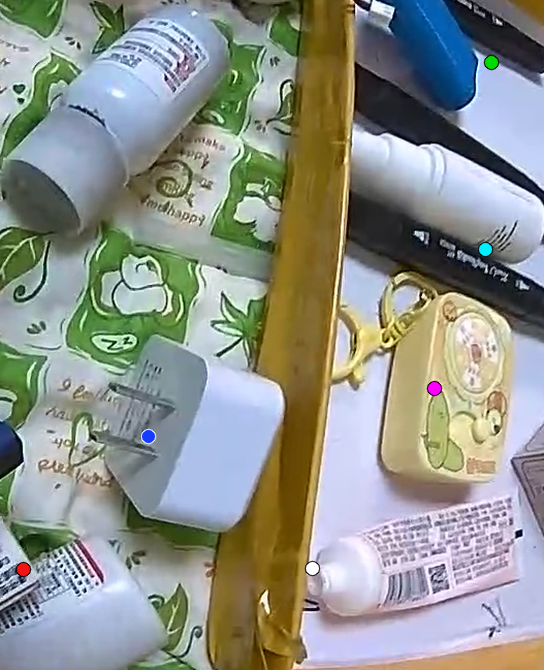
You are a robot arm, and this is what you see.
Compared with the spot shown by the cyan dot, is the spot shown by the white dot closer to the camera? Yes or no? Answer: Yes
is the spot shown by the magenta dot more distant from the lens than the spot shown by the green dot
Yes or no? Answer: No
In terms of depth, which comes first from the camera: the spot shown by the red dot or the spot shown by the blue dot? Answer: spot shown by the red dot
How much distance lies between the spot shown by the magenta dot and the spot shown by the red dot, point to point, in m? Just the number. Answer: 0.134
